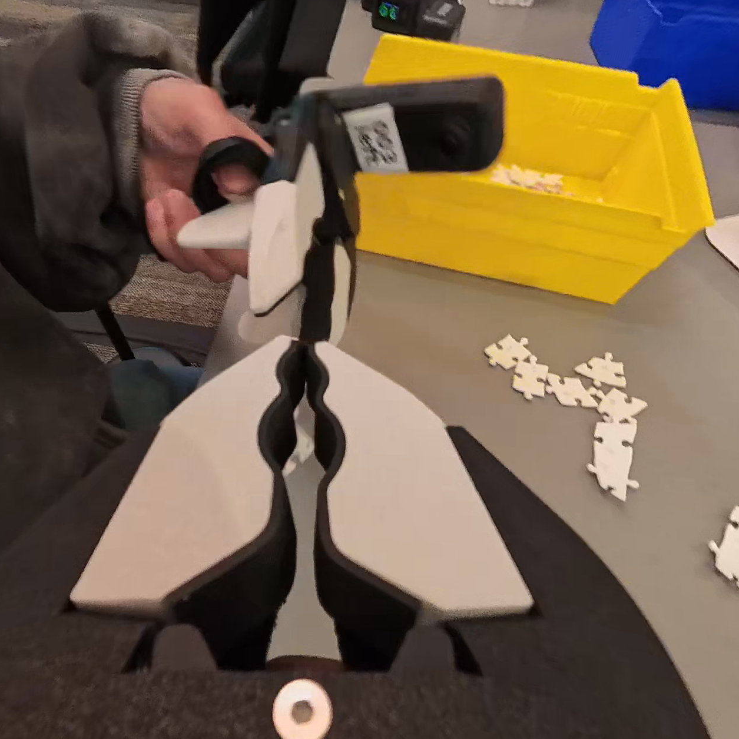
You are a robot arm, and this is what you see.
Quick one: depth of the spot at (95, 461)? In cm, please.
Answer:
Roughly 32.6 cm.
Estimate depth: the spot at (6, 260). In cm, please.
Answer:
Roughly 29.5 cm.
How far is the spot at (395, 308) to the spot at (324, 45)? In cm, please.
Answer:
Roughly 91.7 cm.
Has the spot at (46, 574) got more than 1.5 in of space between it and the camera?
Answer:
Yes.
